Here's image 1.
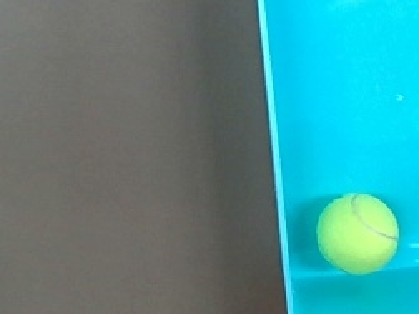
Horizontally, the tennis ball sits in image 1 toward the right.
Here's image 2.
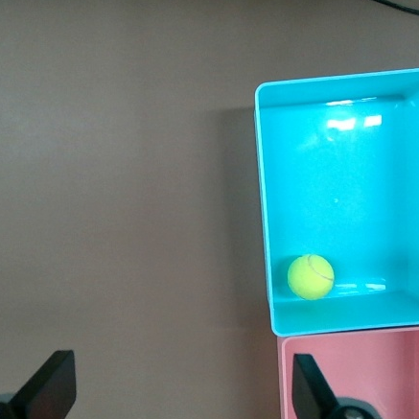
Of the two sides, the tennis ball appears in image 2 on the right.
